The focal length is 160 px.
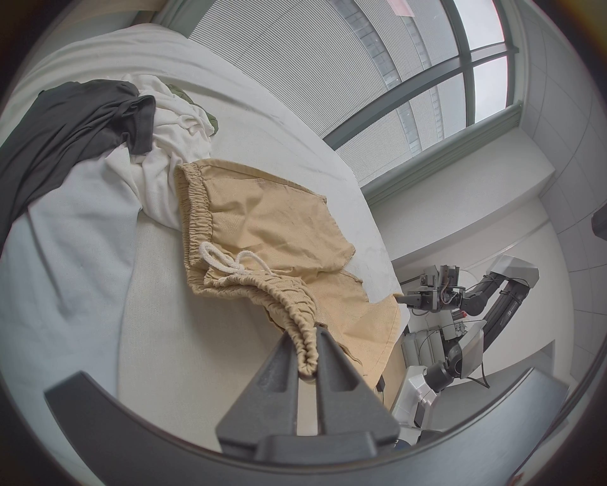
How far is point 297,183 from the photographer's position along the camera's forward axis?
0.437 m

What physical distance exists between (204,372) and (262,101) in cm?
87.7

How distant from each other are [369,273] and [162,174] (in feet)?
2.209

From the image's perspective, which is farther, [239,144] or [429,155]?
[429,155]

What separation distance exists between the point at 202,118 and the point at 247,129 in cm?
20.3

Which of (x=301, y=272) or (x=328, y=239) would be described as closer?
(x=301, y=272)

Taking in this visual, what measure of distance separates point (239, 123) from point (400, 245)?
2.066 meters

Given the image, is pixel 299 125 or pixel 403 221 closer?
pixel 299 125

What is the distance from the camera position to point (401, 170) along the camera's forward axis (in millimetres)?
1529

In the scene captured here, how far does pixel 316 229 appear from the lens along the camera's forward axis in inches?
17.35

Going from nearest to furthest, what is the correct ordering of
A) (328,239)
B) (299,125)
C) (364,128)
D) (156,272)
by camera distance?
1. (156,272)
2. (328,239)
3. (299,125)
4. (364,128)

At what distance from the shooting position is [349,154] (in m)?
1.445

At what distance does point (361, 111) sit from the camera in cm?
111.9

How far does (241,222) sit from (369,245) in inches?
27.91

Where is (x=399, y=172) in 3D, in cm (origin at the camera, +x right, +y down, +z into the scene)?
(105.5, -77.2, 154.8)

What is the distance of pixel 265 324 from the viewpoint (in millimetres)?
219

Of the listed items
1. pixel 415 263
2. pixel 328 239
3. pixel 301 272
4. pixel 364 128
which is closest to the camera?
pixel 301 272

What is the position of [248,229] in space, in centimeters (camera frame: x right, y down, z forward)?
(-8.8, -2.2, 25.8)

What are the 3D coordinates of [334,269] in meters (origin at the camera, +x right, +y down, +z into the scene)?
(0.077, 0.063, 0.394)

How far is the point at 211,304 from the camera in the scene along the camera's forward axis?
0.178 metres

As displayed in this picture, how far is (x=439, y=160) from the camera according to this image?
1411 mm

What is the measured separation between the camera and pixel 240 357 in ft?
0.559

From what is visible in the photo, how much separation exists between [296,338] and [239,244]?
0.568 feet
